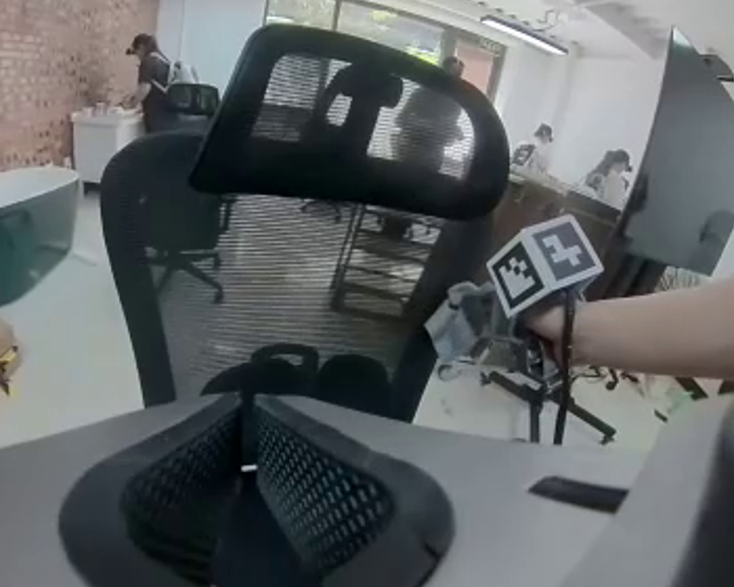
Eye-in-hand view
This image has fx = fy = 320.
Looking at the spot at pixel (439,294) and the spot at pixel (145,263), what sits nearer the lens is the spot at pixel (145,263).
The depth of the spot at pixel (344,216) is 12.6 in.
From the spot at pixel (439,294) to the spot at pixel (445,141) it is 7.8 in.
Measured from the camera, the spot at pixel (217,137) is 8.5 in away.
